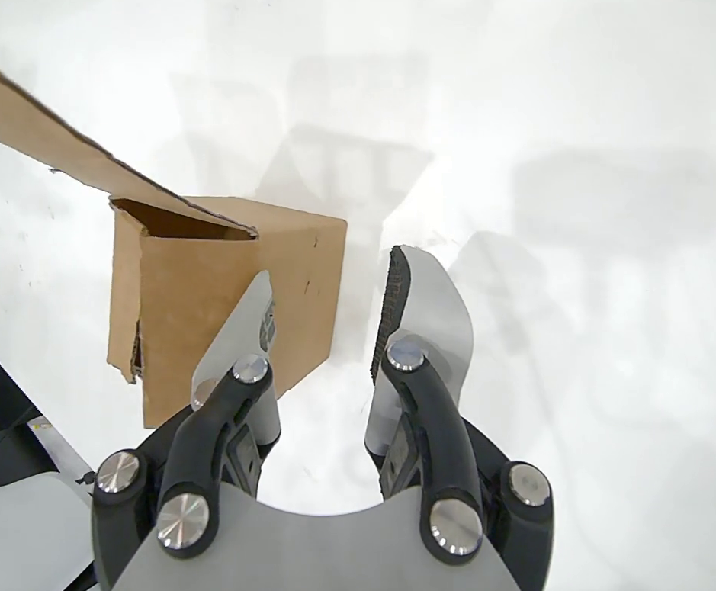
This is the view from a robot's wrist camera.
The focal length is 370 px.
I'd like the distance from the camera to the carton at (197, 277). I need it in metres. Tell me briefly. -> The carton at (197, 277) appears at a camera distance of 0.109 metres.
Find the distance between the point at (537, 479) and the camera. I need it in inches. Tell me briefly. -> The depth of the point at (537, 479) is 2.9 inches.
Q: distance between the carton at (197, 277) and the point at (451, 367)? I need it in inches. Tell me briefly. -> From the carton at (197, 277) to the point at (451, 367) it is 3.0 inches.
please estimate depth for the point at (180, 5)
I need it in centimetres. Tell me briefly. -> Along the camera's viewing axis, the point at (180, 5) is 20.2 centimetres out.
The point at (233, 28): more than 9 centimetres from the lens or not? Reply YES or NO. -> YES
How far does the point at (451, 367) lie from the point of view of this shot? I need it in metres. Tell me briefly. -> The camera is separated from the point at (451, 367) by 0.094 metres.
